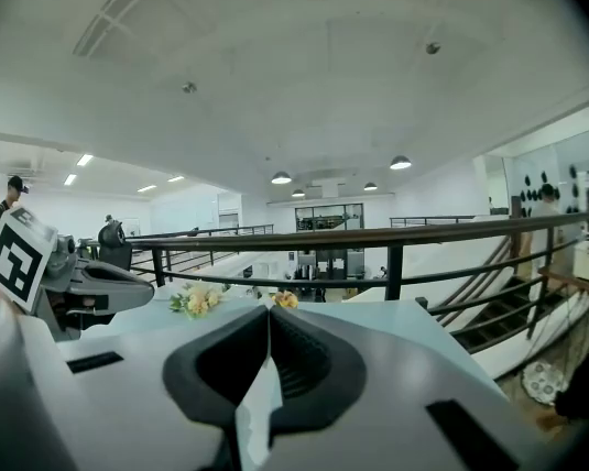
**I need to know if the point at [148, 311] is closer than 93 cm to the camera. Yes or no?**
yes

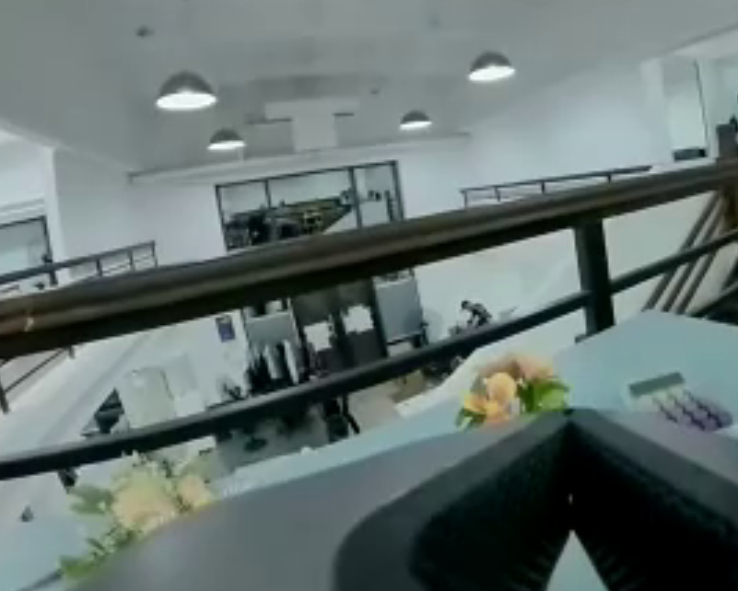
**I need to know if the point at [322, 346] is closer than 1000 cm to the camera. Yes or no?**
yes

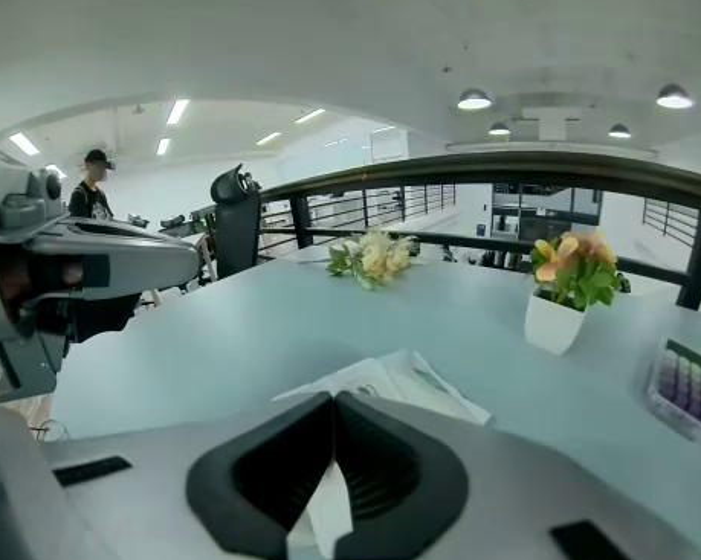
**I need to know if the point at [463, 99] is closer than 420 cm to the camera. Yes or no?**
yes

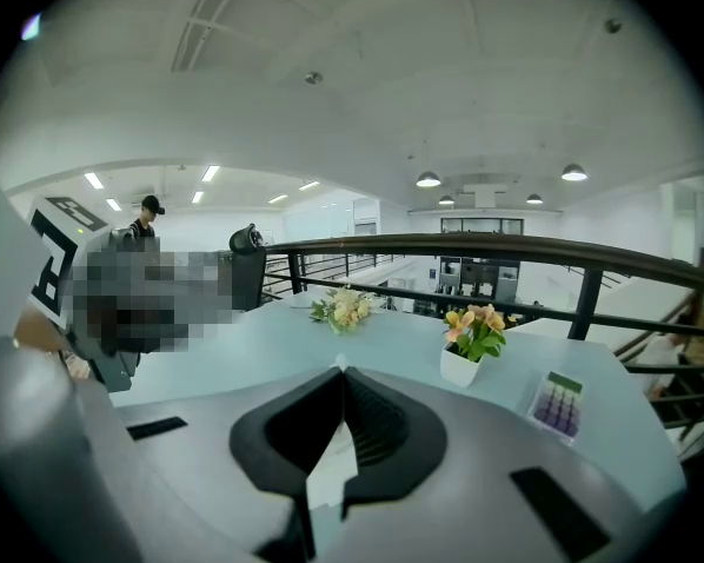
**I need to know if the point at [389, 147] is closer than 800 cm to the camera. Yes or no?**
yes

